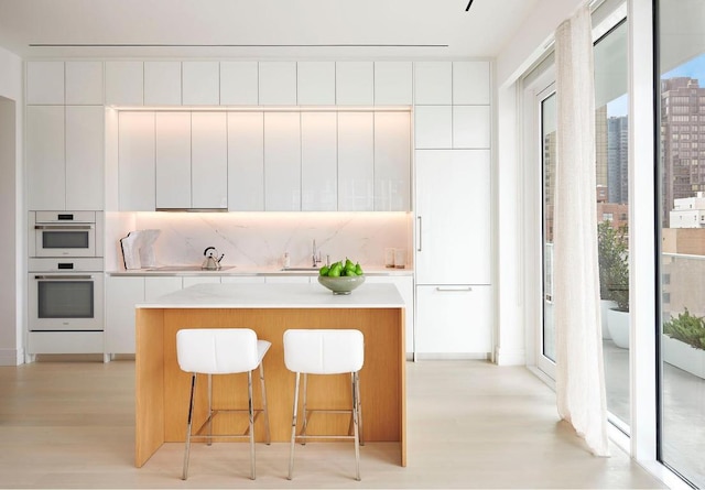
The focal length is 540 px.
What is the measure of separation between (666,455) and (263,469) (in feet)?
7.10

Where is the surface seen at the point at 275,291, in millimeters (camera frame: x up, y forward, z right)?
(-294, 3453, -487)

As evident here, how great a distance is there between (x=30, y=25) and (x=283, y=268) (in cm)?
313

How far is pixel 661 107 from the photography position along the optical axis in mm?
2846

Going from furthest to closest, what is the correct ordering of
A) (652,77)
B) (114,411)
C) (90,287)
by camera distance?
(90,287), (114,411), (652,77)

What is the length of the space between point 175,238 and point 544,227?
3.82 metres

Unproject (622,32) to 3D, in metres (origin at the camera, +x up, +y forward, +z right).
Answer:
(1.29, 3.31, 1.65)

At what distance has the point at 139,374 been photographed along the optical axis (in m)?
3.00

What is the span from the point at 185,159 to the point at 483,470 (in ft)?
13.7

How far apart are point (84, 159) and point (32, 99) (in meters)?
0.78

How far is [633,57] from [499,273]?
271 cm

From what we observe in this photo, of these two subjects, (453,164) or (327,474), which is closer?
(327,474)

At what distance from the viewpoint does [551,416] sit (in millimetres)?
3799

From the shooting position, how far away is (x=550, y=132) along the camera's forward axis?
4809 millimetres

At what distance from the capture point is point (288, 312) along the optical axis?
3393 millimetres

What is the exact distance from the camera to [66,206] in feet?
17.5

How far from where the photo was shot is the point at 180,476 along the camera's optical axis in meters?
2.90

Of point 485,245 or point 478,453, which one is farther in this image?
point 485,245

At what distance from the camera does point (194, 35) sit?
4781 millimetres

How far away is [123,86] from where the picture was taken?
17.6 feet

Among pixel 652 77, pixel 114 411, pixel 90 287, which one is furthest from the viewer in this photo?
pixel 90 287

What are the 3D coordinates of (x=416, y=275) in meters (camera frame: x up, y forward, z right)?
(-0.31, 5.39, 0.64)
